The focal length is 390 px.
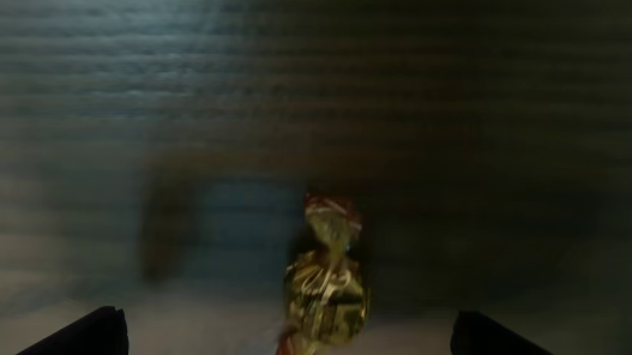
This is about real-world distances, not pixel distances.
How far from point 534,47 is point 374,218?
1.93 inches

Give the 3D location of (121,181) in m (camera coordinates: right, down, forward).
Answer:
(-0.046, 0.001, 0.090)

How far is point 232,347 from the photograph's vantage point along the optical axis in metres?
0.114

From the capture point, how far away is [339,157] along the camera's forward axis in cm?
9.0

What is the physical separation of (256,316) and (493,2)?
0.094 meters

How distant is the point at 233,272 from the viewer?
103mm

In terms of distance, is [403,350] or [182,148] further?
[403,350]

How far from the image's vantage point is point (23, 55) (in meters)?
0.076

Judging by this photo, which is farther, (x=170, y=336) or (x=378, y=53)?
(x=170, y=336)

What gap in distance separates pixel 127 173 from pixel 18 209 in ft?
0.100

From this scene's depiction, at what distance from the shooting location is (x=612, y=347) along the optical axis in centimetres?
11.7

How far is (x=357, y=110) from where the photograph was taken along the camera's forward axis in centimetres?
8.6

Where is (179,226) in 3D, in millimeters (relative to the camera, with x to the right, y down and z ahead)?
(-34, 12, 96)

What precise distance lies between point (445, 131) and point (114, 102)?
0.235 feet

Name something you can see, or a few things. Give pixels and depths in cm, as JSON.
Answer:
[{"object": "gold candy", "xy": [325, 289], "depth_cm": 9.1}, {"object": "table", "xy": [92, 114], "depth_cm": 8.2}]

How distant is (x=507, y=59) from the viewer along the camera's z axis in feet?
0.272

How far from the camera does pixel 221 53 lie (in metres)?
0.079
